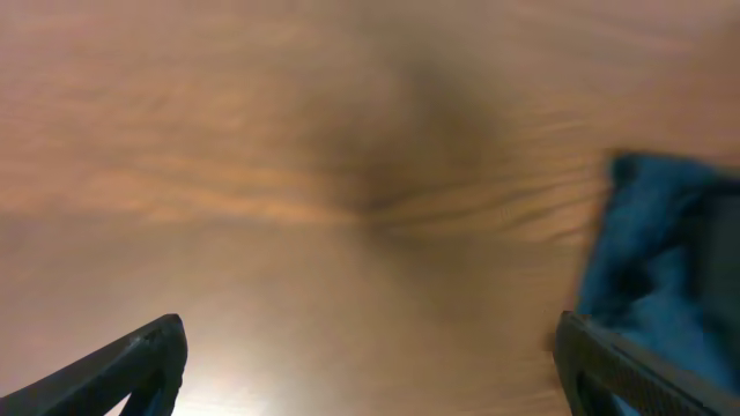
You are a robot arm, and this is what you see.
Q: how far is the navy garment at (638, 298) in front of gripper along the direction its pointing
[a] 16 cm
[b] 8 cm
[c] 4 cm
A: a
Q: How far left or right should I steer the arm to line up with the navy garment?
[a] left 20 cm
[b] right 20 cm
A: b
